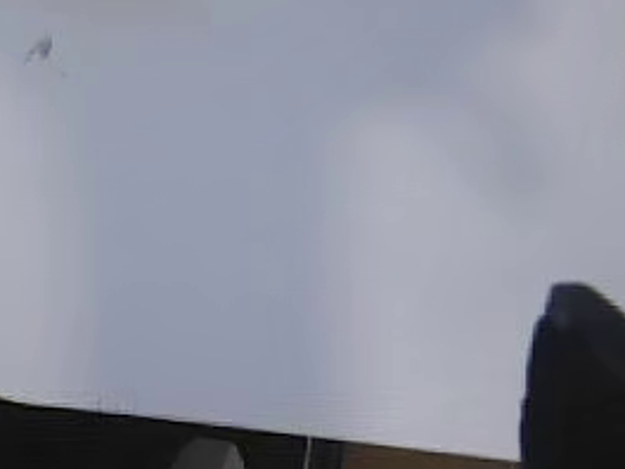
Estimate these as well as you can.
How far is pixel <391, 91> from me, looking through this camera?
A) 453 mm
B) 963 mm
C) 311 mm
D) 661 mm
C)
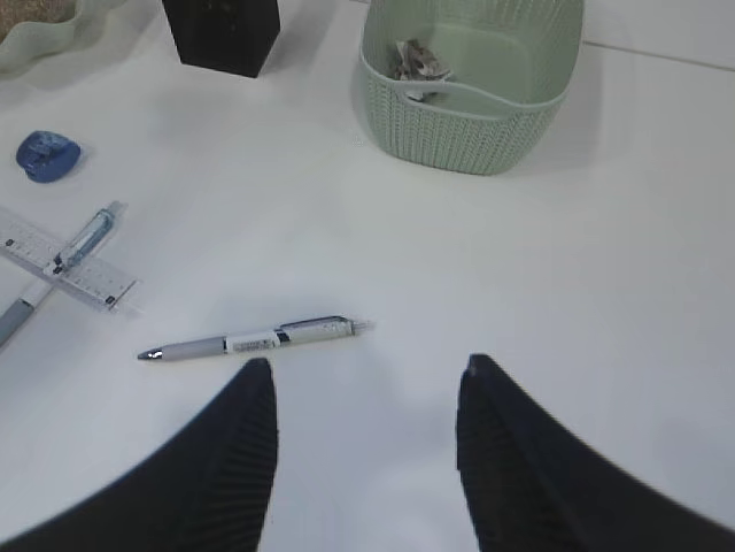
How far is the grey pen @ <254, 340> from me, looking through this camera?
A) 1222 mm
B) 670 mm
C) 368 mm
C)
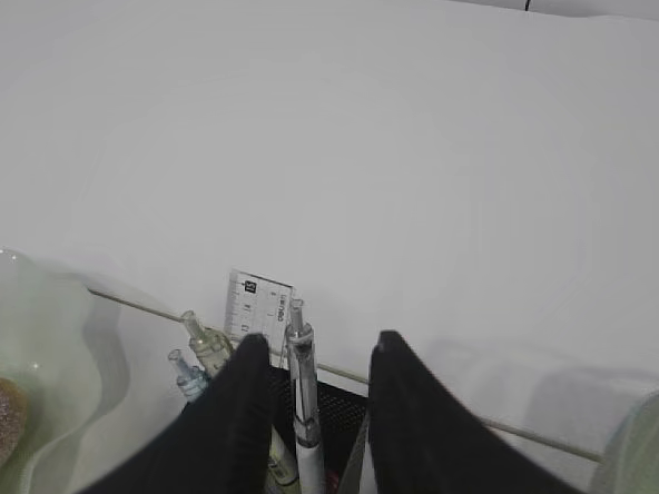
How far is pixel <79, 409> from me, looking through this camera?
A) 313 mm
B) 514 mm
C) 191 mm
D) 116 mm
A)
